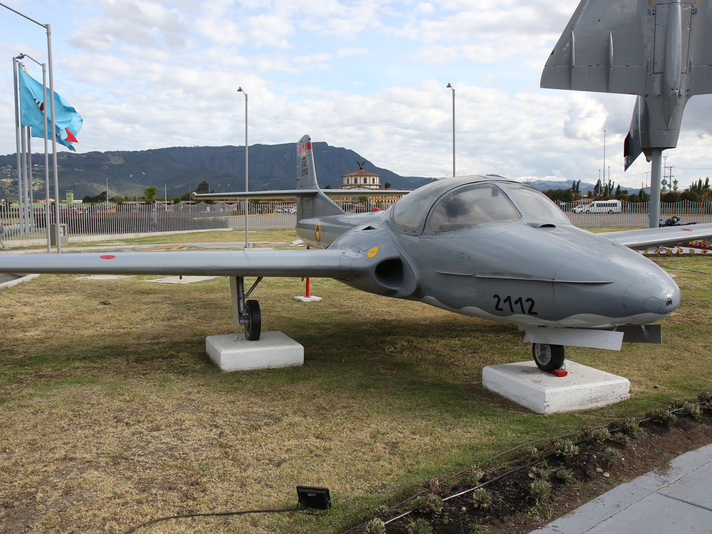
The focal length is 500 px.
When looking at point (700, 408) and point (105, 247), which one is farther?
point (105, 247)

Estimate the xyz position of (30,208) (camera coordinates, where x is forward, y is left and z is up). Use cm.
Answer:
(2896, 1916, 342)

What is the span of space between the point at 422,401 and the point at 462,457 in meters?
1.54

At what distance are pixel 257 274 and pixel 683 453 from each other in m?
5.13

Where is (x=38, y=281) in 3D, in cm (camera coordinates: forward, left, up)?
(1516, 978, -44)

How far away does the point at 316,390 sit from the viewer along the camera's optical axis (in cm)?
628

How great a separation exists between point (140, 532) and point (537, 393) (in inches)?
164

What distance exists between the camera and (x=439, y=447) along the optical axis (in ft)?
15.4

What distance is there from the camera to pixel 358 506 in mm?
3593

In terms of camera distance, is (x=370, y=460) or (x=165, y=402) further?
(x=165, y=402)

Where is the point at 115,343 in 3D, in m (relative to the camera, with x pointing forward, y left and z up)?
(8.48, 4.12, -1.31)

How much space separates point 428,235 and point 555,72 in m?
9.23

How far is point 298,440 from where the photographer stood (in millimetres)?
4791

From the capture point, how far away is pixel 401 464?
14.2 feet

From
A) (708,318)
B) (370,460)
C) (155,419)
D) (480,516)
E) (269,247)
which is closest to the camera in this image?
(480,516)

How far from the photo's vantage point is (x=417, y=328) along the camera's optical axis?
10086mm

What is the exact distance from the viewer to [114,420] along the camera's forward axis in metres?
5.19

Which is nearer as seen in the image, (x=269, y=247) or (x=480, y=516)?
(x=480, y=516)

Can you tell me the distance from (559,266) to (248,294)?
4873 mm

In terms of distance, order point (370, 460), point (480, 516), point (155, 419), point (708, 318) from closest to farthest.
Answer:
1. point (480, 516)
2. point (370, 460)
3. point (155, 419)
4. point (708, 318)

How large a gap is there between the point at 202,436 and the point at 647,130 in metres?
13.0

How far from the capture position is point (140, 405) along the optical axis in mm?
5659

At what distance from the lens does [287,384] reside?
6.52 m
